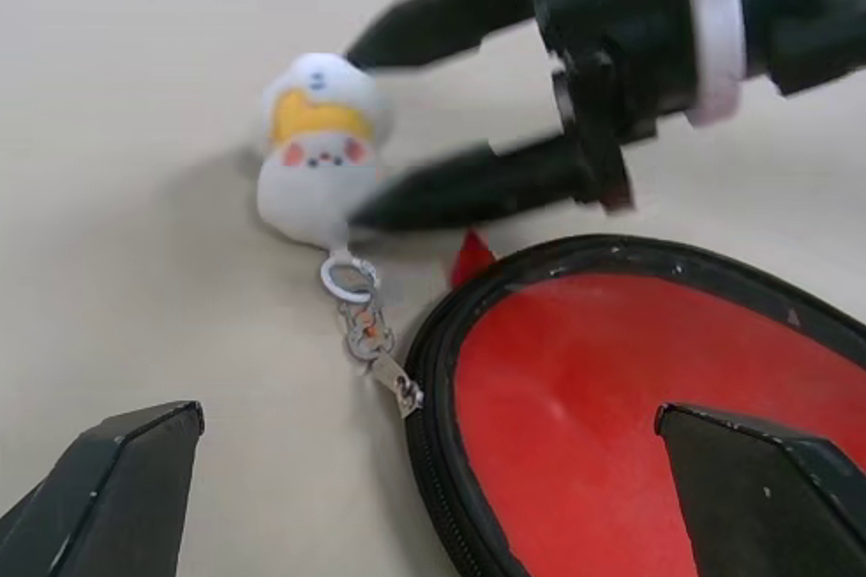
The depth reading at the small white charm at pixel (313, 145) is 24cm.
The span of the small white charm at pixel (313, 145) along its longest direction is 7cm.
